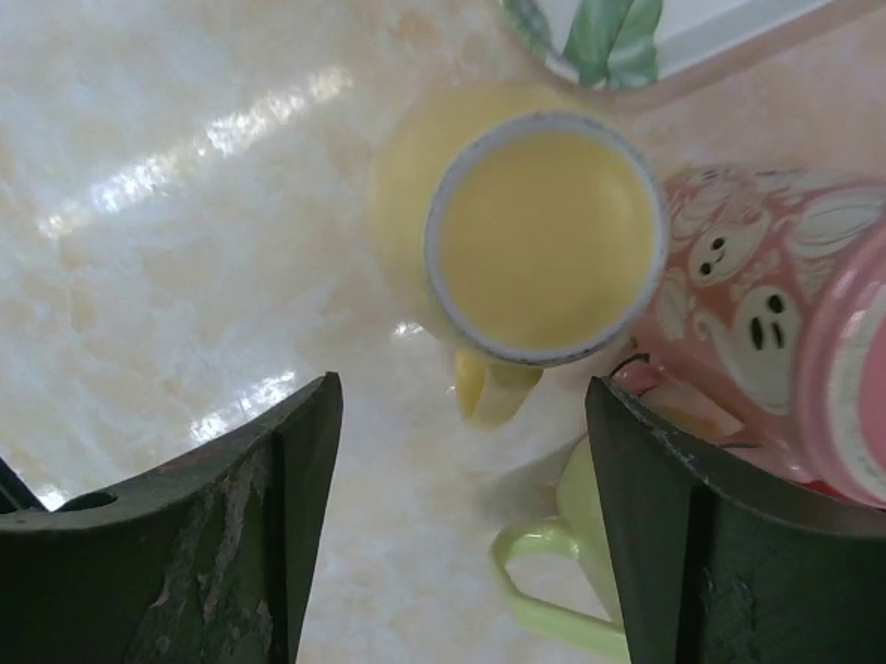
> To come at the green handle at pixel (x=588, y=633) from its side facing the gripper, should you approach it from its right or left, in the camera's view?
left
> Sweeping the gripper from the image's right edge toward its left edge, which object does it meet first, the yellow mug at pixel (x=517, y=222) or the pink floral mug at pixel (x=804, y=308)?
the pink floral mug
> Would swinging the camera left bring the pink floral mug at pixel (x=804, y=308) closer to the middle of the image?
no
